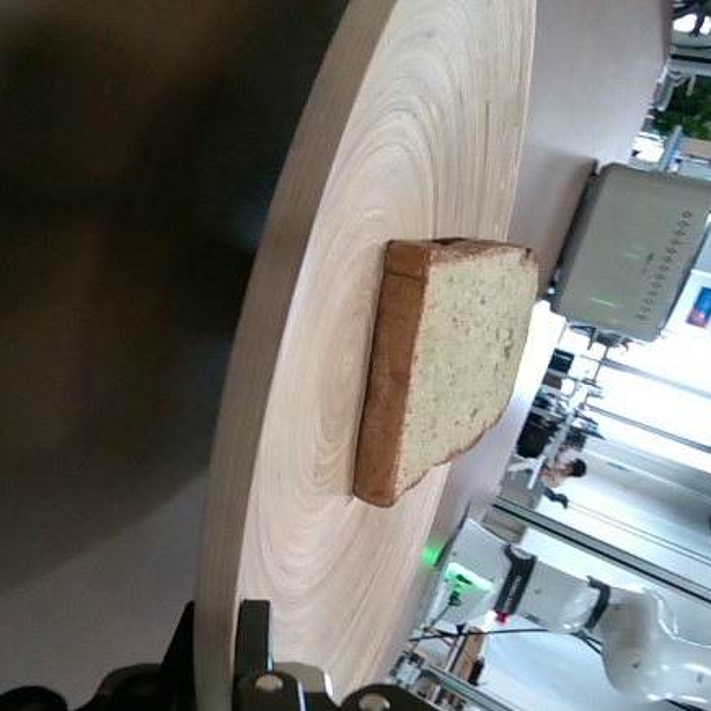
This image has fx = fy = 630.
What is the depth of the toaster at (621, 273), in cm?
89.2
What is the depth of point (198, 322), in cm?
20.5
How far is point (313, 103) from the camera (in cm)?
10.9
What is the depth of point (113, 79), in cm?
14.0
